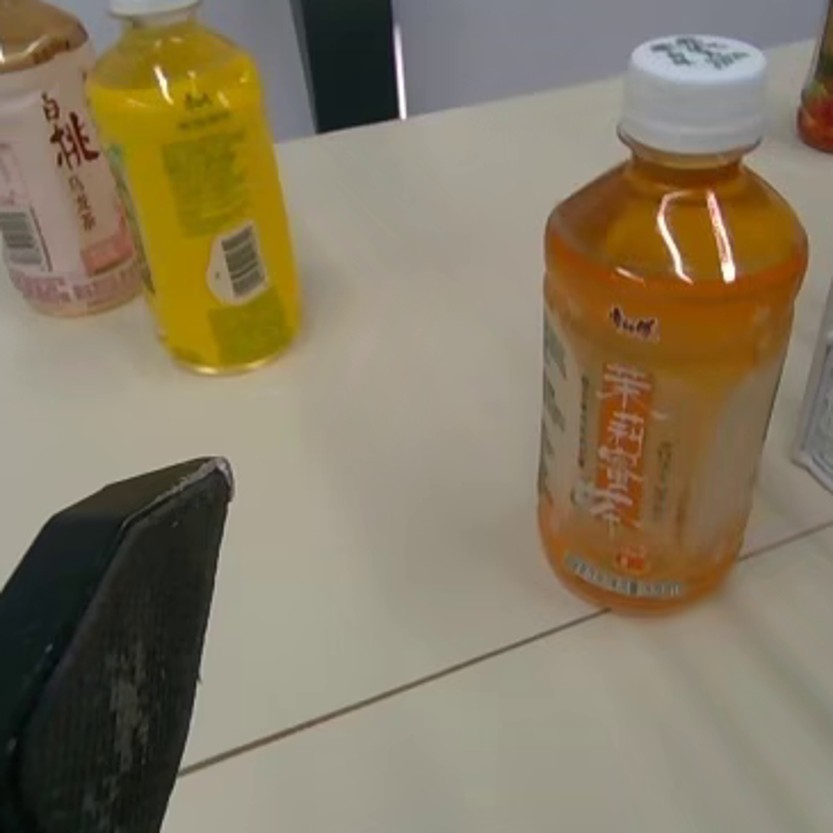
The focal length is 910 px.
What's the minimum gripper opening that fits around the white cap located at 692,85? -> 1.1 in.
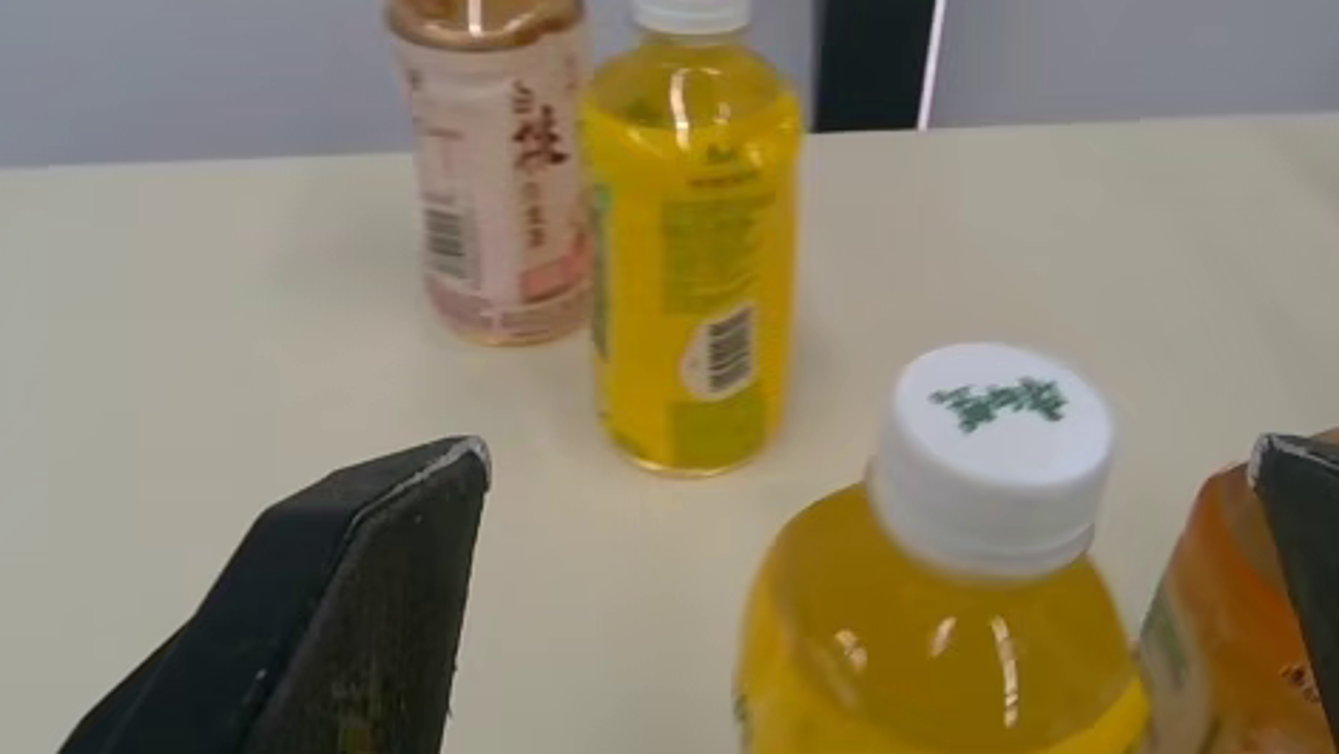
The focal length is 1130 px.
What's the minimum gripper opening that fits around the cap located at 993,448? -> 1.1 in.
